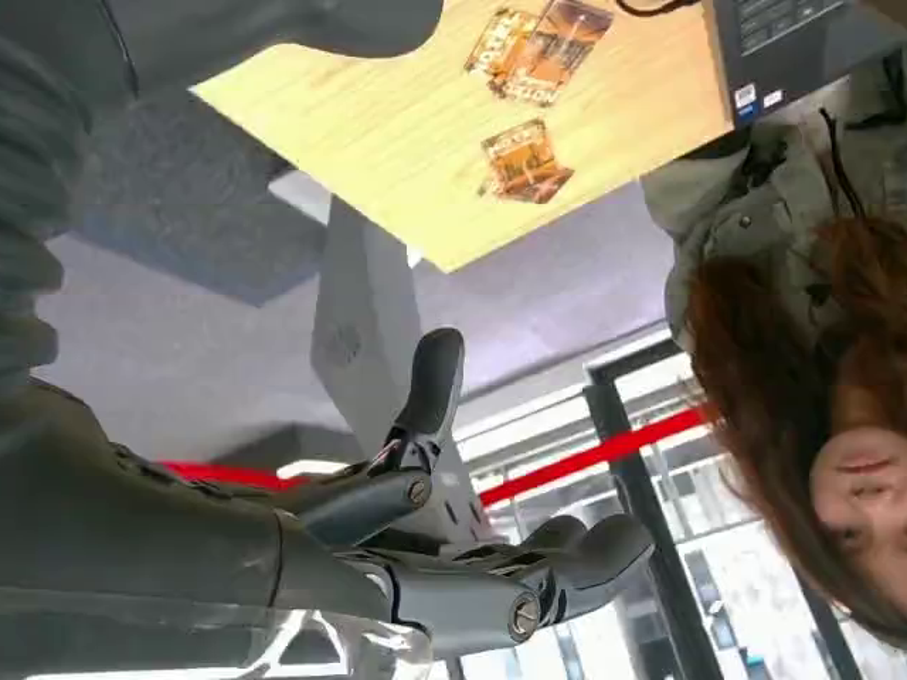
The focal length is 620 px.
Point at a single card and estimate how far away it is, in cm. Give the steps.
Position in the image: (523, 159)
Endpoints: (488, 183), (554, 154)
Size in the image = √((554 − 488)² + (183 − 154)²) = 72 px
True size ≈ 6.5 cm
Distance = focal length × true size / size in the image = 620 × 6.5 / 72 = 56.0 cm
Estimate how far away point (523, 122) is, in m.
0.503
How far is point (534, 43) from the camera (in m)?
0.430
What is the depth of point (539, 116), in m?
0.500
